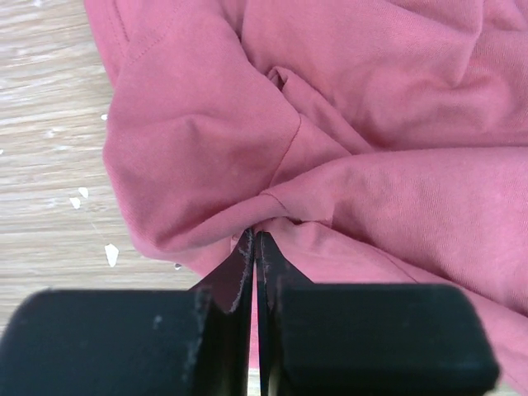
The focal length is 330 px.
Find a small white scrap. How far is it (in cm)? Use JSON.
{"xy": [112, 252], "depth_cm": 21.7}
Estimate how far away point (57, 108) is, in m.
0.197
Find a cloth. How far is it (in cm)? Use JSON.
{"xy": [356, 129], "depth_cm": 16.1}
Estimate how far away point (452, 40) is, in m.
0.131
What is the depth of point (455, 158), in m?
0.137
